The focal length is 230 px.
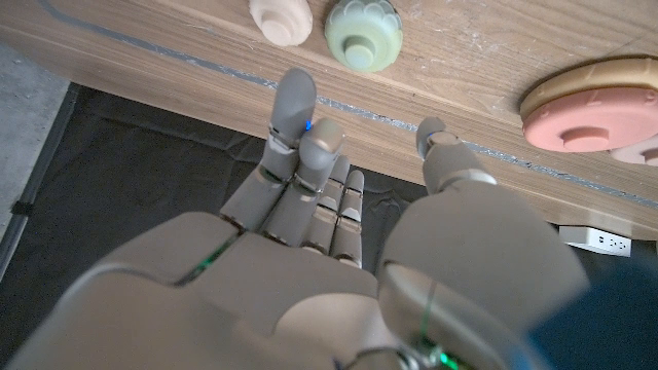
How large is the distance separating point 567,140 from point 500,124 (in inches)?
3.17

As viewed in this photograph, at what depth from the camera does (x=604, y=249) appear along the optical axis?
609 mm

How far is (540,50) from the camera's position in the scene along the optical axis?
174 mm

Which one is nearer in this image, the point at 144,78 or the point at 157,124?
the point at 144,78

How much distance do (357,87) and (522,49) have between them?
0.151 meters

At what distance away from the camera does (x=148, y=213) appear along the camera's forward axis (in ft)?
1.631

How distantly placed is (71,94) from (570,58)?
0.843 meters

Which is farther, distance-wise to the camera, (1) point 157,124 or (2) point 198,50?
(1) point 157,124

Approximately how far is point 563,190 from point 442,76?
0.377 m

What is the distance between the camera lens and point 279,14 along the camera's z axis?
0.176m

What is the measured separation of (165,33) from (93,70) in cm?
27.7

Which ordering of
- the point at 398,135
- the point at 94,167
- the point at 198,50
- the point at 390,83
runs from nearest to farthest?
the point at 390,83, the point at 198,50, the point at 398,135, the point at 94,167

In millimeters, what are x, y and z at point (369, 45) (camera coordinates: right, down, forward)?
(29, -106, 179)

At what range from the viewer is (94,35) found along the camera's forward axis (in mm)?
302

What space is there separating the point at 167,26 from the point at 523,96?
0.374 metres

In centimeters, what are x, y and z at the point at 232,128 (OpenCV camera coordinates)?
(-23.1, -13.7, 53.2)

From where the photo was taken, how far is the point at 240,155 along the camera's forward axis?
536 millimetres

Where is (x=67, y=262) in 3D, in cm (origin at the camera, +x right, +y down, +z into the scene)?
(-54.7, 13.2, 47.4)

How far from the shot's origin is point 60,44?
34.7 cm

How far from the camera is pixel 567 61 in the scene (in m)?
0.176

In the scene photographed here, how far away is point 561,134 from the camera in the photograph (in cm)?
20.3

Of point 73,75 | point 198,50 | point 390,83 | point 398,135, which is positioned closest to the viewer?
point 390,83
